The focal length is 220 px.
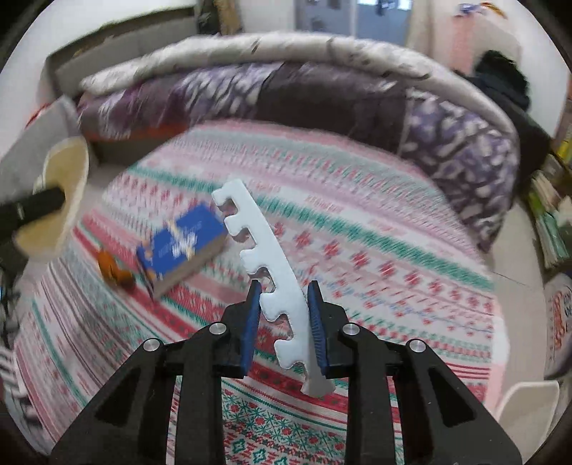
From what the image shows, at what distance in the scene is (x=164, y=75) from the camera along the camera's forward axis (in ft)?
1.615

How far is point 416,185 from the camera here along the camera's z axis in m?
0.268

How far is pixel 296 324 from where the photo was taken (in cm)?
10.8

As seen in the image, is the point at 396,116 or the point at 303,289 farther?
the point at 396,116

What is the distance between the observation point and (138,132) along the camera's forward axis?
0.529 metres

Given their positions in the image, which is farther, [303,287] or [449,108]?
[449,108]

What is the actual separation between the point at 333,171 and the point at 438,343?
0.767ft

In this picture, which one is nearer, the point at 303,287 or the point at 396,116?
the point at 303,287

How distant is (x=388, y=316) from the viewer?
16.8cm

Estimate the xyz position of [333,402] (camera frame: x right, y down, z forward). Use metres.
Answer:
(0.036, 0.130, 0.130)

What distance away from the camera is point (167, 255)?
0.192 metres

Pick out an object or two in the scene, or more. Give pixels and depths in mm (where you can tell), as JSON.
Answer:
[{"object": "white bin", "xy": [529, 404]}, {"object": "blue box", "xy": [182, 247], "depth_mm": 198}, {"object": "white notched foam strip", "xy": [265, 258], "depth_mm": 120}]

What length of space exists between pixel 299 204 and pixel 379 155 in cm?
17.4

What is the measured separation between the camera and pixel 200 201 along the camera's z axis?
9.93 inches

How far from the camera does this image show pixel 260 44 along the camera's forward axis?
36.7 centimetres

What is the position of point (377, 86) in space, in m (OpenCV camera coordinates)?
(0.157, -0.254, 0.294)

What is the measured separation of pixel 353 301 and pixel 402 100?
33.0 cm

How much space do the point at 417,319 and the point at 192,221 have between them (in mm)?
239
